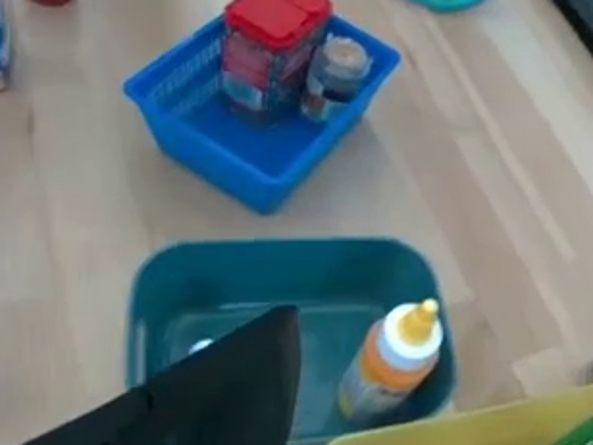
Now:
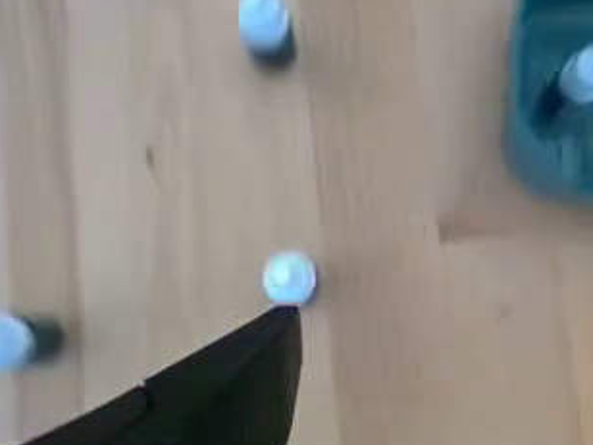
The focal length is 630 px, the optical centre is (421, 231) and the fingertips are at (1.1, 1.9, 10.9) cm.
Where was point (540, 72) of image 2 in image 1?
[175, 358]
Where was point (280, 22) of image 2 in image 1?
out of view
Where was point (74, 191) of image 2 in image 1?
out of view
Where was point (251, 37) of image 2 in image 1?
out of view
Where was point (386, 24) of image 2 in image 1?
[48, 348]
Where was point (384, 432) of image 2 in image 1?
out of view
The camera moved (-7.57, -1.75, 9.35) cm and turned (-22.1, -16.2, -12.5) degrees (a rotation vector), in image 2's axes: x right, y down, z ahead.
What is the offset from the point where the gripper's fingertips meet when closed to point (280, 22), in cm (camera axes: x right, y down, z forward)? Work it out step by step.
Match in image 1: out of view, so can't triangulate
Depth by eye ≈ 22.6 cm
Right of the camera = (x - centre x) × depth / focal length = (280 - 421) × 22.6 / 630 = -5.1 cm
Down from the camera = (y - centre y) × depth / focal length = (22 - 231) × 22.6 / 630 = -7.5 cm
From the fingertips = (right, down, depth) - fingertips = (-5.1, -7.5, 22.6) - (1.1, 1.9, 10.9) = (-6.2, -9.4, 11.7) cm
Is that point where the fingertips would close? no
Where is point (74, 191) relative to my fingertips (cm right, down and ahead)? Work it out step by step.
Match in image 1: out of view, so can't triangulate
Depth by eye ≈ 24.3 cm
Right of the camera = (x - centre x) × depth / focal length = (74 - 421) × 24.3 / 630 = -13.4 cm
Down from the camera = (y - centre y) × depth / focal length = (191 - 231) × 24.3 / 630 = -1.5 cm
From the fingertips = (right, down, depth) - fingertips = (-13.4, -1.5, 24.3) - (1.1, 1.9, 10.9) = (-14.5, -3.4, 13.4) cm
Is that point where the fingertips would close? no
